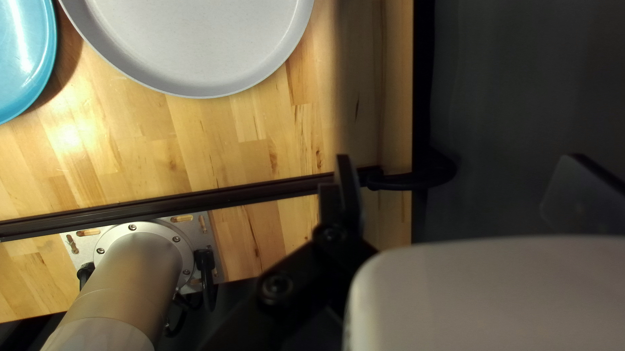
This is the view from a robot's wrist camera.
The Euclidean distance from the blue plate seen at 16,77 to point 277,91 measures 272mm.
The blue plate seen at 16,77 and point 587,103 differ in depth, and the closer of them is point 587,103.
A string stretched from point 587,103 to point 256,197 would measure 352mm.
